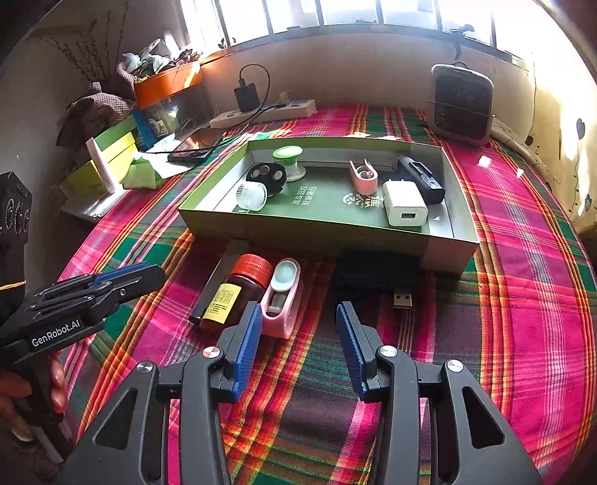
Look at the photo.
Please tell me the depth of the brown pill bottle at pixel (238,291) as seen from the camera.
12.9 centimetres
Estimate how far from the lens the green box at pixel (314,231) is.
15.6 centimetres
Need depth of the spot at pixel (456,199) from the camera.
16.1 centimetres
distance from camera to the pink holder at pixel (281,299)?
13.4 centimetres
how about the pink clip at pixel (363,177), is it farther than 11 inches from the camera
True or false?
False
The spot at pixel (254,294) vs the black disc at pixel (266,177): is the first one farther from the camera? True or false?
False
